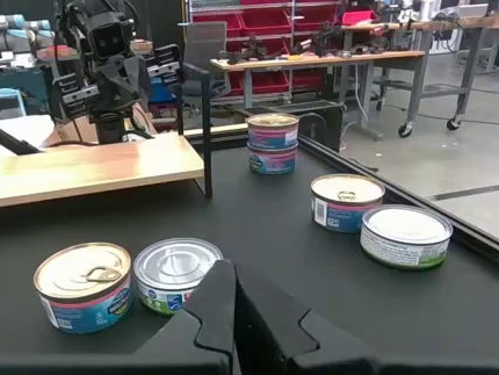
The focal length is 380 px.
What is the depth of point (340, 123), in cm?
264.3
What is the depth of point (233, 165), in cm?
67.9
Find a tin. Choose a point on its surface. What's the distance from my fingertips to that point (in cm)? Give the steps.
Where the fingertips would meet: pixel (236, 275), depth ≈ 10.9 cm
Tin: pixel (82, 276), depth ≈ 33.1 cm
Forward = object depth - fingertip depth = 33.1 - 10.9 = 22.2 cm
Right of the fingertips ≈ -11.3 cm
Down from the fingertips ≈ 3.9 cm
Distance = √(forward² + right² + down²) = √(22.2² + (-11.3)² + 3.9²) = 25.2 cm
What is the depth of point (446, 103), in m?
4.172
